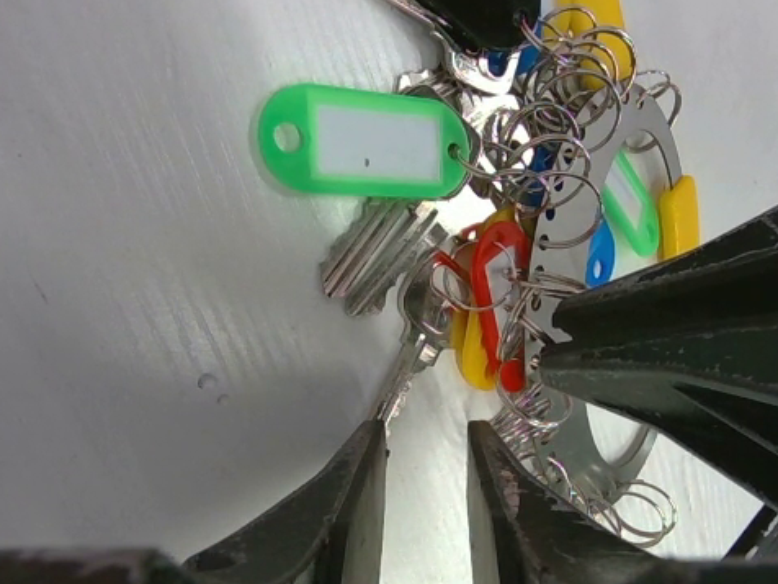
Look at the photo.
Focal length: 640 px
The image puts the green tag located at [330, 139] at a depth of 132 mm.
Width-wise, the green tag located at [330, 139] comes in at 22 mm.
